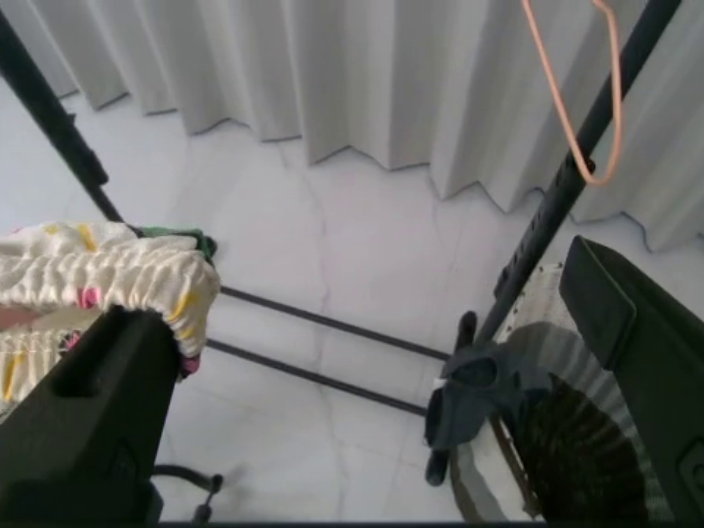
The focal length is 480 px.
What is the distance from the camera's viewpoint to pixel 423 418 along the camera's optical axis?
106.2cm

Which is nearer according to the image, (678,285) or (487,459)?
(487,459)

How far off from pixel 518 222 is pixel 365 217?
17.06 inches

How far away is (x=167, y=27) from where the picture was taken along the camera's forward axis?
1250 millimetres

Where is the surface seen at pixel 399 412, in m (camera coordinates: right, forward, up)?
(0.109, 1.070, -0.336)

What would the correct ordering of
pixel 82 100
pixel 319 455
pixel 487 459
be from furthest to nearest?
pixel 82 100 → pixel 319 455 → pixel 487 459

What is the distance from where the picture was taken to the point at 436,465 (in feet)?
3.229

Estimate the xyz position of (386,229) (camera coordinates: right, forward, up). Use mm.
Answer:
(98, 1338, 97)

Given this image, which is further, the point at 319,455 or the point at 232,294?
the point at 232,294

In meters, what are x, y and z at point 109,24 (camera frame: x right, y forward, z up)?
(-0.677, 1.312, 0.670)

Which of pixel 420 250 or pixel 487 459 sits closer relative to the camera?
pixel 487 459

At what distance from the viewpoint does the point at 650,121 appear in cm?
106.0

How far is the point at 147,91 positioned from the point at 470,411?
140.6 cm

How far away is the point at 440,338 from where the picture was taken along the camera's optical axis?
1.167m

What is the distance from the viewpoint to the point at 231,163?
1.468 meters

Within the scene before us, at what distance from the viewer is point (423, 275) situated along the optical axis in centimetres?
126.1

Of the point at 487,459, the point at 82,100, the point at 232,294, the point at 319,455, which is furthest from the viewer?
the point at 82,100

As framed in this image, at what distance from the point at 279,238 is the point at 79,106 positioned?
0.892 m

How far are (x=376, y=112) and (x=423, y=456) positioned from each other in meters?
0.882

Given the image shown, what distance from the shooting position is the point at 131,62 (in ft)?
4.655

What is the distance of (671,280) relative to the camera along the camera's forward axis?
127.3 cm

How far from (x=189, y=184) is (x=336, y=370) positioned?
73.2cm

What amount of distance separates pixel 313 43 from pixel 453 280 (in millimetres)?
700
